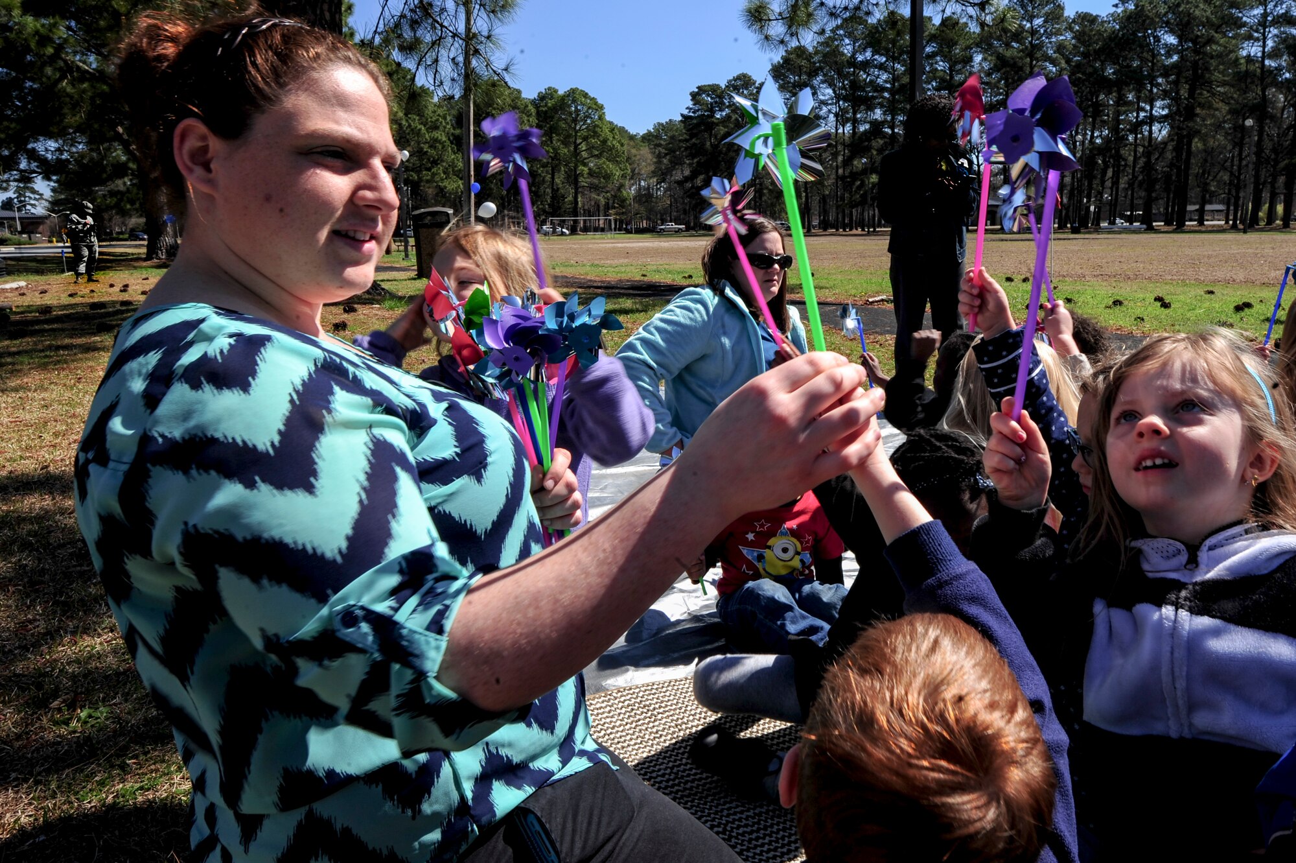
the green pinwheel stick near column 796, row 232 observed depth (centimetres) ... 79.9
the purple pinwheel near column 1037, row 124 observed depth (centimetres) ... 93.9
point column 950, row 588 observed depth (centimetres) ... 86.9
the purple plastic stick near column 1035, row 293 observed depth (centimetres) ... 94.3
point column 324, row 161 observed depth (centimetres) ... 73.2
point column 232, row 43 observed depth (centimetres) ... 72.2
